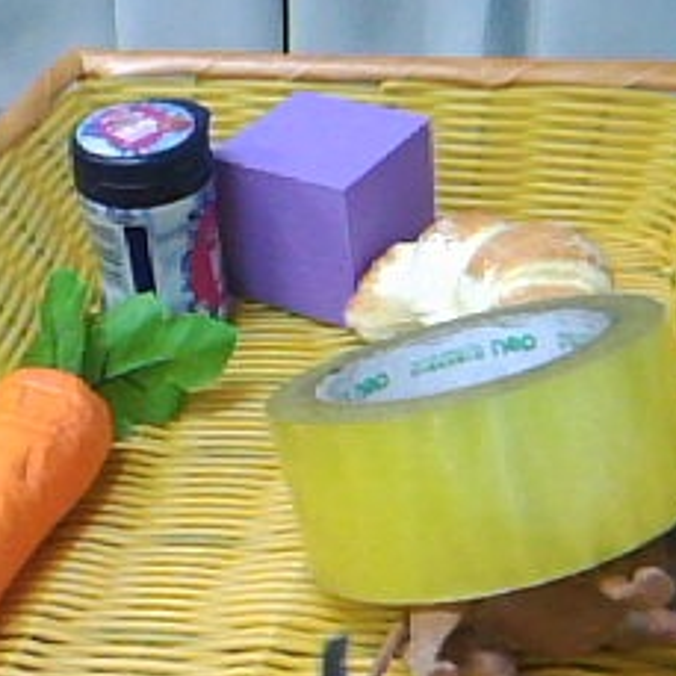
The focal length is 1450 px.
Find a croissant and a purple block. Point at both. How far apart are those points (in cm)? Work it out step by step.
Croissant: pixel (473, 261), depth ≈ 48.7 cm
Purple block: pixel (329, 178), depth ≈ 50.1 cm
Difference across the image ≈ 5.7 cm
Depth difference = 50.1 - 48.7 = 1.4 cm
Total distance = sqrt(difference across the image^2 + depth difference^2) = sqrt(5.7^2 + 1.4^2) = 5.9 cm
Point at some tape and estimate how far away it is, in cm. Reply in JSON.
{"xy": [506, 447], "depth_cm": 34.3}
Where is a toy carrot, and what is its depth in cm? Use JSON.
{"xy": [104, 373], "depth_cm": 47.3}
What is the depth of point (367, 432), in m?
0.351
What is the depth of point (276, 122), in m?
0.540
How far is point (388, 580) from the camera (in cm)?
36.2
